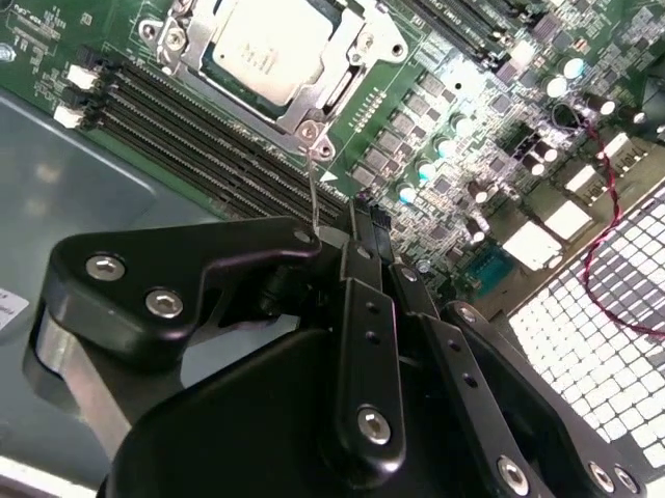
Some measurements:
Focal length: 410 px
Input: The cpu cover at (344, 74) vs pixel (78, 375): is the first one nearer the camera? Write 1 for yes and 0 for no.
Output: 0
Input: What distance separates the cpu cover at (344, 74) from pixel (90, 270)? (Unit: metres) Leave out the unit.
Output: 0.144
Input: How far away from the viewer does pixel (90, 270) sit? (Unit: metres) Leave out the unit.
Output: 0.070
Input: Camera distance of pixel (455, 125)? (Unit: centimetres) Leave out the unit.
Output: 18.8
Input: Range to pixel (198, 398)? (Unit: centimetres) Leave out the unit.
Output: 6.3
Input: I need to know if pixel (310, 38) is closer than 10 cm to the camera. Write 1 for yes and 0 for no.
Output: 0
